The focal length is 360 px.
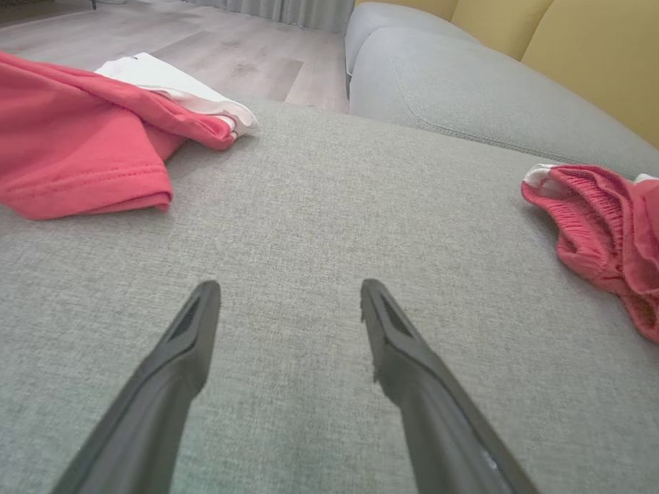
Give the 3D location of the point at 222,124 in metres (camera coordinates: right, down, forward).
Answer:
(-0.073, -0.084, 0.239)

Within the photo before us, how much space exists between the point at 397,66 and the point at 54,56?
1.485 m

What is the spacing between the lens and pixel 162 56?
1.689m

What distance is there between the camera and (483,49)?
1.252m

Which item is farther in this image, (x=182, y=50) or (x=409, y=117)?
(x=182, y=50)

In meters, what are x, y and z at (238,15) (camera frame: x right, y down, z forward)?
(-0.785, -2.018, 3.069)

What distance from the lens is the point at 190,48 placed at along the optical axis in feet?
6.261

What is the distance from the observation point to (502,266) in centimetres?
21.1

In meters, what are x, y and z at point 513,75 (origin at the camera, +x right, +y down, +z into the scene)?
(0.448, -0.419, 0.925)

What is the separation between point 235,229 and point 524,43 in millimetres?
1743

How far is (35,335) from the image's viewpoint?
0.394ft

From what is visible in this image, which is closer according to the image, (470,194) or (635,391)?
(635,391)

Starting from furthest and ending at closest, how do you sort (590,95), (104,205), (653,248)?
(590,95)
(653,248)
(104,205)

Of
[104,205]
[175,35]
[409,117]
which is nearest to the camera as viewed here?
[104,205]

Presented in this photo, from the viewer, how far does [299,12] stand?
3.202 meters

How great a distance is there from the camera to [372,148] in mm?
306

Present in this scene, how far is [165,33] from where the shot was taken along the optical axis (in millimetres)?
2073

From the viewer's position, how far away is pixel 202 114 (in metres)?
0.247

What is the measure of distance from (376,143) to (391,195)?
0.091 metres

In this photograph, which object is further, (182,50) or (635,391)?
(182,50)

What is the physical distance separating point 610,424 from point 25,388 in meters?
0.226

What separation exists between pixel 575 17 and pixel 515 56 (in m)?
0.334

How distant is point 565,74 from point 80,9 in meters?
2.774
